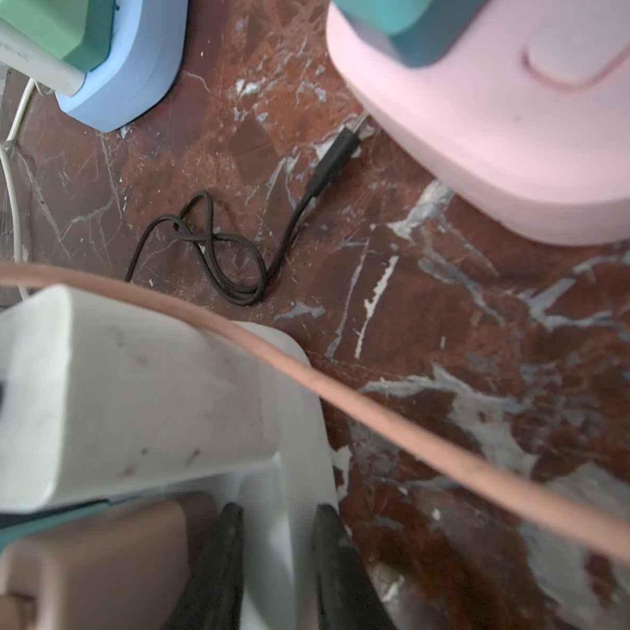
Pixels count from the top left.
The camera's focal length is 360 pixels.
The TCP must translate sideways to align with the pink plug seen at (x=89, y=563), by 1.5 in left.
